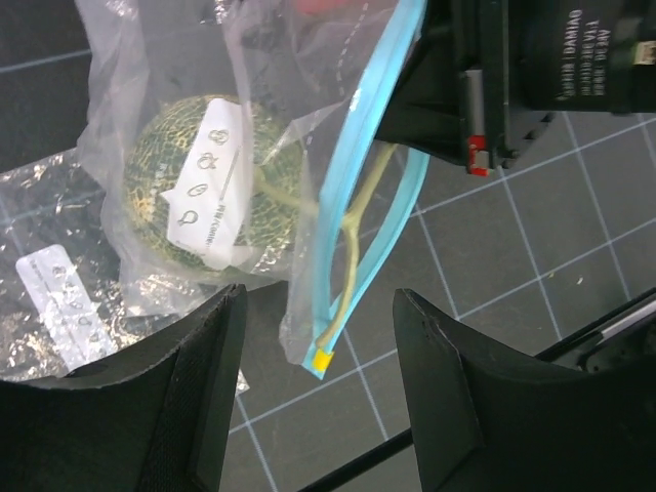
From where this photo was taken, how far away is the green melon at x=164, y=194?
~0.228m
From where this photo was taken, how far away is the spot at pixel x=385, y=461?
~0.356m
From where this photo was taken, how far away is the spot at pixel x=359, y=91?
~0.149m
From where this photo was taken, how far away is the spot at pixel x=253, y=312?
~0.336m
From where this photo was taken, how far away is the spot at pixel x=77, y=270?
~0.303m
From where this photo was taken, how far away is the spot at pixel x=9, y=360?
~0.288m
